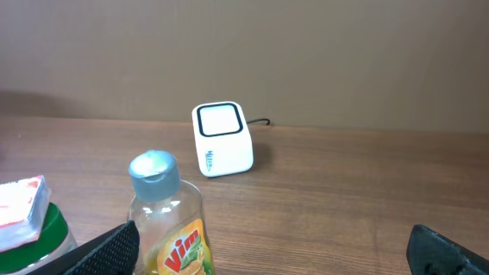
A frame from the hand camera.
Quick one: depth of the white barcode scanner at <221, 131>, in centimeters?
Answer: About 46.4 cm.
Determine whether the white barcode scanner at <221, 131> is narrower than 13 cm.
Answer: Yes
